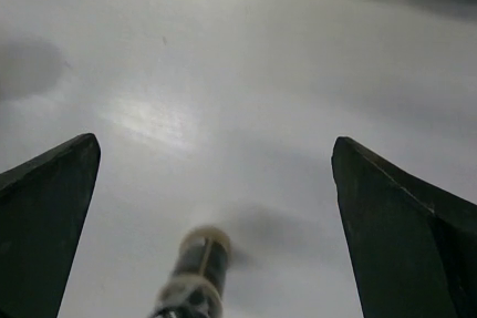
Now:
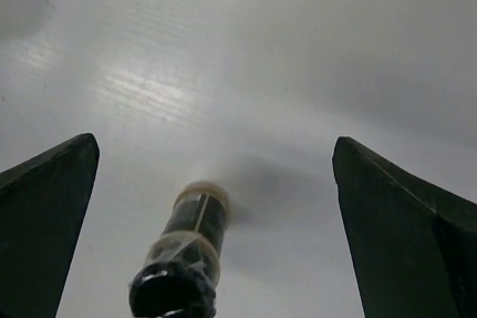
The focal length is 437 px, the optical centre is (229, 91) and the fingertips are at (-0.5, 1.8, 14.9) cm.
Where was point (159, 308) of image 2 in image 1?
out of view
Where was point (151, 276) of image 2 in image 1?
out of view
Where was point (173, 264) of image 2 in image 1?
[181, 309]
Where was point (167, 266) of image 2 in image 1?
[176, 310]
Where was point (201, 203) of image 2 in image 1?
[205, 248]
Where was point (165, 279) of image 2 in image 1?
out of view
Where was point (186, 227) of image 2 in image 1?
[192, 271]
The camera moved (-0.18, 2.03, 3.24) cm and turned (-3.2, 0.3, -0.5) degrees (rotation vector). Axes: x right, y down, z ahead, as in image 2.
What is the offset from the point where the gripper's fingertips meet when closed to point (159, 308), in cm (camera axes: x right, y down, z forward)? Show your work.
Same point in image 1: out of view, so can't triangulate
Estimated depth ≈ 20.3 cm
Right of the camera = (x - centre x) · depth / focal length = (159 - 229) · 20.3 / 437 = -3.3 cm
Down from the camera = (y - centre y) · depth / focal length = (308 - 91) · 20.3 / 437 = 10.1 cm
From the fingertips = (right, down, depth) - fingertips = (-3.3, 10.1, 20.3) - (-0.5, 1.8, 14.9) = (-2.8, 8.3, 5.4) cm
Between the fingers? no
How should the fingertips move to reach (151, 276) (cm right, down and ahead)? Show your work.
Same point in image 1: out of view, so can't triangulate
Estimated depth ≈ 20.2 cm
Right of the camera = (x - centre x) · depth / focal length = (151 - 229) · 20.2 / 437 = -3.6 cm
Down from the camera = (y - centre y) · depth / focal length = (276 - 91) · 20.2 / 437 = 8.6 cm
From the fingertips = (right, down, depth) - fingertips = (-3.6, 8.6, 20.2) - (-0.5, 1.8, 14.9) = (-3.1, 6.8, 5.3) cm
Between the fingers? no
